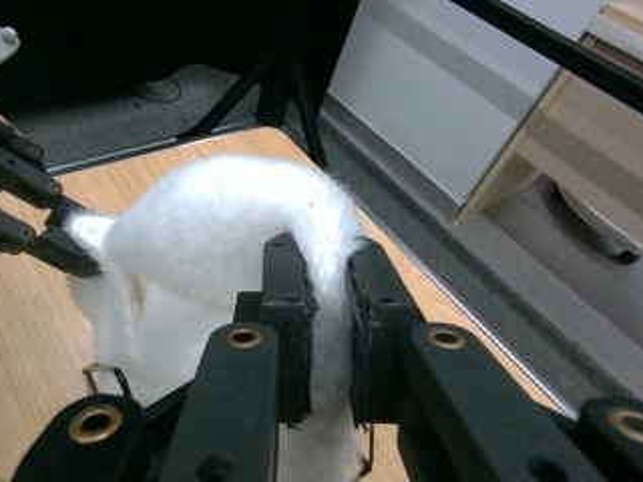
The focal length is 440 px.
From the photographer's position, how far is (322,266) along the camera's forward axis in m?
0.10

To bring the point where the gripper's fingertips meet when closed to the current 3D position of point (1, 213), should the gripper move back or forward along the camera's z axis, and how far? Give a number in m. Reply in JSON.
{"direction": "forward", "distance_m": 0.088}

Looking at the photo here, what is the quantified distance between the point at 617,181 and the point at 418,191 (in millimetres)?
591

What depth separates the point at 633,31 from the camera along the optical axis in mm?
1034

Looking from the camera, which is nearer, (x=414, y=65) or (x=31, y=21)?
(x=31, y=21)

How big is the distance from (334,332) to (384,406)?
1.8cm

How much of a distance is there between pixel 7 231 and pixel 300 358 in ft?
0.64

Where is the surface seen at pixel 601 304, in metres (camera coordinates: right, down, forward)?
(0.894, 0.203, 1.478)

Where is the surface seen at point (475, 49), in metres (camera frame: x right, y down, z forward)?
(0.441, -0.556, 1.303)

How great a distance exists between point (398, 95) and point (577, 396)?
106.1cm

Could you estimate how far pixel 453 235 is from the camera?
4.975 ft

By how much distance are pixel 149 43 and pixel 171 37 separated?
84 mm

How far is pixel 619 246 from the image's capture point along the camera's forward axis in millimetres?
1618

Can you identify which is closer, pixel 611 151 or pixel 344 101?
pixel 611 151

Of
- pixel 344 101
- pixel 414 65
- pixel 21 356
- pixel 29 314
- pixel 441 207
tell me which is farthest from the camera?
pixel 344 101

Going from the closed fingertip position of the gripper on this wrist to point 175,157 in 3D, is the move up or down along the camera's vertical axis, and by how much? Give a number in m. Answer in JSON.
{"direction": "up", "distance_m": 0.115}

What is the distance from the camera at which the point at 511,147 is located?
4.412 feet

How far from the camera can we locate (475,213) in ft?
5.22

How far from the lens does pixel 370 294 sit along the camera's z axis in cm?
8.3

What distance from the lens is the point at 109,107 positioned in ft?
5.00

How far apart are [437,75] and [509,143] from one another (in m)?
0.31

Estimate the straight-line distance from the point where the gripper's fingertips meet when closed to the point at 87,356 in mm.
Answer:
317

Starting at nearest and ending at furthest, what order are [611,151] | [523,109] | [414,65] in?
[611,151] → [523,109] → [414,65]

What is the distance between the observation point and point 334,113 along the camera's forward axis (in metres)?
1.76

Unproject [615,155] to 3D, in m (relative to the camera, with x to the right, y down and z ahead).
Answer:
(0.740, -0.216, 1.168)

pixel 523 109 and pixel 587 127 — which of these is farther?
pixel 523 109

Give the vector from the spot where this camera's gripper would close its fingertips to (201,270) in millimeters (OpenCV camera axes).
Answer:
(-43, 2, 47)
